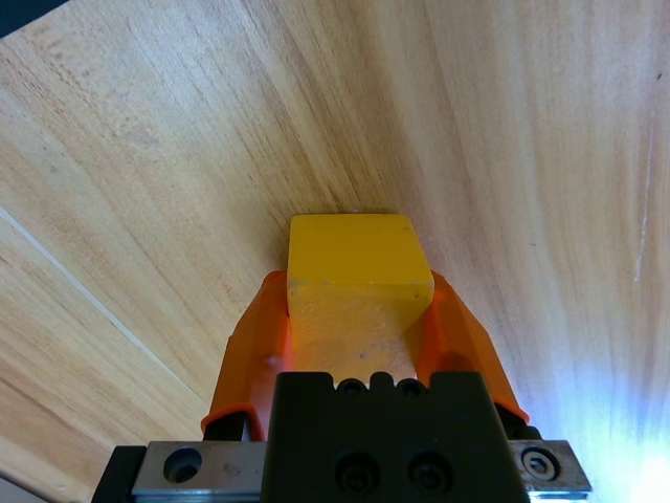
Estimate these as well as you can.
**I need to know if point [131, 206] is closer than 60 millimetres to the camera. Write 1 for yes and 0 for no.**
0

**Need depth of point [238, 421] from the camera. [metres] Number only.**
0.087

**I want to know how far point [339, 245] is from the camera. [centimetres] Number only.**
12.4

